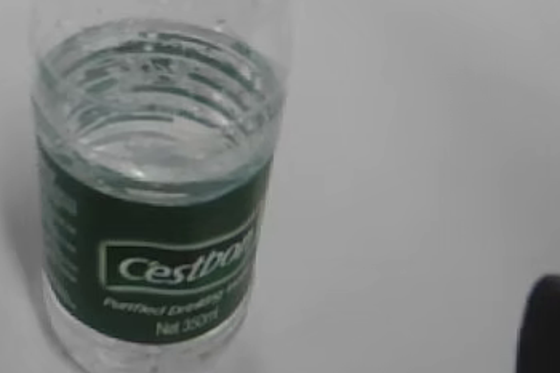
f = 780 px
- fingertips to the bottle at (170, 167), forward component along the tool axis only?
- 4.9 centimetres.
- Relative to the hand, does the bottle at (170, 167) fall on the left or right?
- Left.
